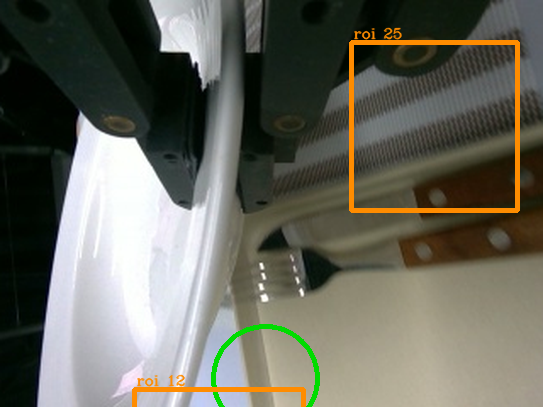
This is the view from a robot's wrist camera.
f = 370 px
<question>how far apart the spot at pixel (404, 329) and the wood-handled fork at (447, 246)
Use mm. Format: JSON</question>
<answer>{"answer_mm": 46}</answer>
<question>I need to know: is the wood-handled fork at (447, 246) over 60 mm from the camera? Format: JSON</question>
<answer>{"answer": true}</answer>
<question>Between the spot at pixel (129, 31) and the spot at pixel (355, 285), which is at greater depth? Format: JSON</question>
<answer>{"answer": "spot at pixel (355, 285)"}</answer>
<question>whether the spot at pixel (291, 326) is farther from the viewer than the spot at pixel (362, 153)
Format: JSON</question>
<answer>{"answer": true}</answer>
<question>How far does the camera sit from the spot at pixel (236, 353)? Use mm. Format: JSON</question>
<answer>{"answer_mm": 257}</answer>
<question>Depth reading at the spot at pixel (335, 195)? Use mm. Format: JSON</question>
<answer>{"answer_mm": 173}</answer>
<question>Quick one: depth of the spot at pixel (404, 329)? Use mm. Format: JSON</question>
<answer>{"answer_mm": 163}</answer>
